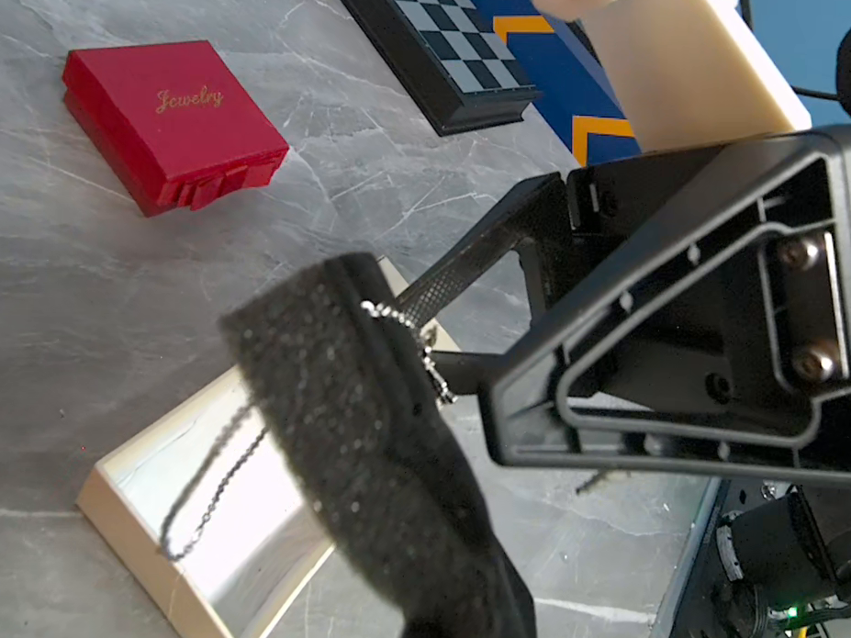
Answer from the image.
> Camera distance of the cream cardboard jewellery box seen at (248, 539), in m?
0.269 m
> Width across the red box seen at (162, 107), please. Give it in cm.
8.6 cm
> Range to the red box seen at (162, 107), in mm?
330 mm
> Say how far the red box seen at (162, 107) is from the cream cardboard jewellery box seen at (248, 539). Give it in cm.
20.8 cm
